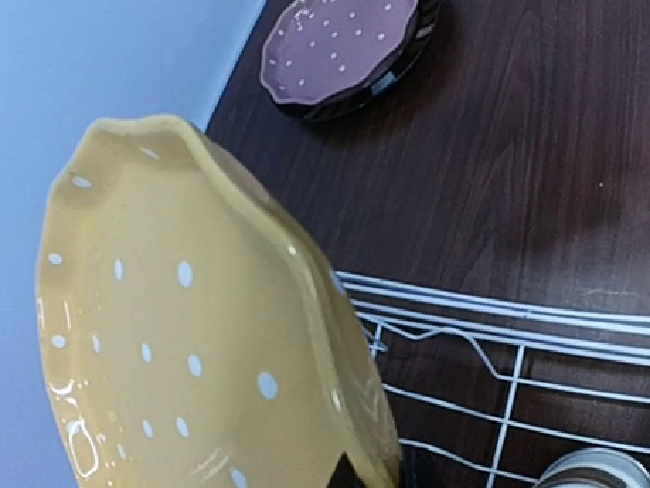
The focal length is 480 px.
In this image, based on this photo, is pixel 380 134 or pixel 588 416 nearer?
pixel 588 416

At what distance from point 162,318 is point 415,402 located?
0.234m

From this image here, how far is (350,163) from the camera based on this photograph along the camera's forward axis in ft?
1.464

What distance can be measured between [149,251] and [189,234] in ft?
0.085

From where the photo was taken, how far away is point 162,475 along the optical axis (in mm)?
169

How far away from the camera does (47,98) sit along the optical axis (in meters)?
0.492

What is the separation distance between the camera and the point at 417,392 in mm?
335

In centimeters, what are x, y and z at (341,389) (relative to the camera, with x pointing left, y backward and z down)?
(-0.3, -8.1, 2.6)

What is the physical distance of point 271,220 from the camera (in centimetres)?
9.2

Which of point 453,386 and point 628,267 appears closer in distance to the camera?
point 628,267

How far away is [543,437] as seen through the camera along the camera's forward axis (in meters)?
0.269

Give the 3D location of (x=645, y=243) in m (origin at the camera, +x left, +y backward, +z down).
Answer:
(-0.209, -0.263, 0.002)

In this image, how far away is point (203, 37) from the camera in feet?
2.073

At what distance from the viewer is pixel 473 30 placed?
404 mm

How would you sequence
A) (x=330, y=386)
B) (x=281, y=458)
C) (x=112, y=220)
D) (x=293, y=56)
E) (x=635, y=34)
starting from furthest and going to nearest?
(x=293, y=56) > (x=635, y=34) > (x=112, y=220) > (x=281, y=458) > (x=330, y=386)

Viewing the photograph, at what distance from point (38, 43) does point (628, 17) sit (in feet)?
2.029

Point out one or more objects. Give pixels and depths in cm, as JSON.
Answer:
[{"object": "yellow plate", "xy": [186, 336], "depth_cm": 14.4}]

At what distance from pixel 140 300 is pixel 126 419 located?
6.0 centimetres
